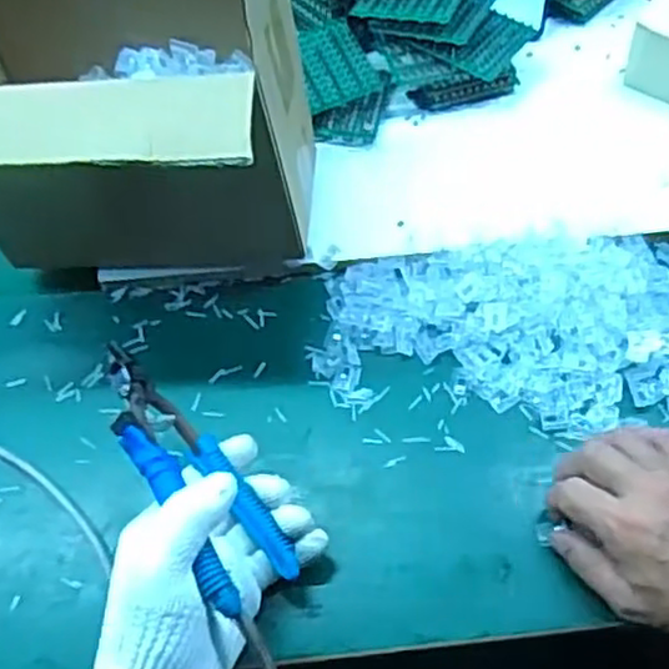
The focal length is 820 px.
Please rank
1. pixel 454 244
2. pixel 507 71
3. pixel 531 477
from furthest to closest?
pixel 507 71
pixel 454 244
pixel 531 477

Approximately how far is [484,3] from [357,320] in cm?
29.9

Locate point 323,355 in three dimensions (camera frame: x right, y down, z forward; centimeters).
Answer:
(-0.7, 1.6, 61.6)

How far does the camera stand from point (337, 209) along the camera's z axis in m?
0.677

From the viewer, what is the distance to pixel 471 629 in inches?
19.75

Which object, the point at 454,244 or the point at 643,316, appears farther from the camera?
the point at 454,244

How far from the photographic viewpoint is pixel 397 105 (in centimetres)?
74.2

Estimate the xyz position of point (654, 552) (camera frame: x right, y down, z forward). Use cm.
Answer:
(18.4, 12.5, 44.3)

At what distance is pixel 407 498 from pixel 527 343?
0.143 meters

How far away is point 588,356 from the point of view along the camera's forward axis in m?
0.572

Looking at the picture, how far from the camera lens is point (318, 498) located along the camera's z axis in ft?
1.825

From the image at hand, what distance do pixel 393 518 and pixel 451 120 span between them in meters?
0.364

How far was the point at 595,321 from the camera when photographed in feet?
1.894

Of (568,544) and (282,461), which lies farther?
(282,461)

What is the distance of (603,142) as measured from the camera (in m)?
0.696

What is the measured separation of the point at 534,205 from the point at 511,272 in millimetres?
83

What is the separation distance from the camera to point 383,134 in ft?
2.373

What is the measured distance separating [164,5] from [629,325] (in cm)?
41.0

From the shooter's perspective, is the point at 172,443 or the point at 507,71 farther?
the point at 507,71

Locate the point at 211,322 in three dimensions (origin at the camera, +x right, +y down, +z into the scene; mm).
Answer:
(-92, -8, 649)

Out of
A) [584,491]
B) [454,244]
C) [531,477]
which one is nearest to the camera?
[584,491]

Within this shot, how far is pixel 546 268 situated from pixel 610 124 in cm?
18.9

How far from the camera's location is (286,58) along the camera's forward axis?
1.935 feet
